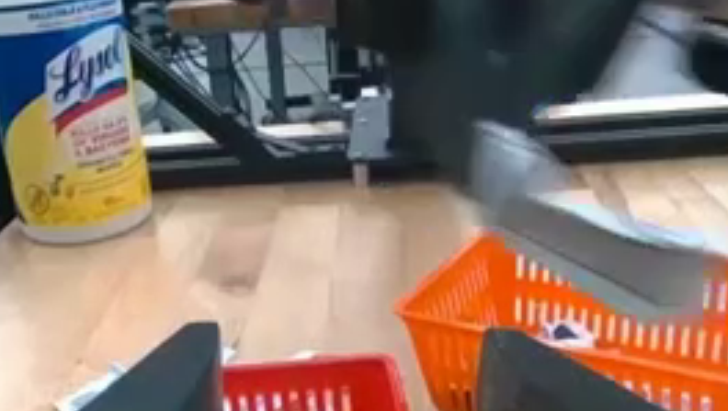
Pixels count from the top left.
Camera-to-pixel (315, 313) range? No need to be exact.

~56 centimetres

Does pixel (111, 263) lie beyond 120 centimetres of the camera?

no

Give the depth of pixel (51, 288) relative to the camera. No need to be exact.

~62 centimetres

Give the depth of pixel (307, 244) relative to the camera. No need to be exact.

~67 centimetres

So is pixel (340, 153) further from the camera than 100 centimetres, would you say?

no

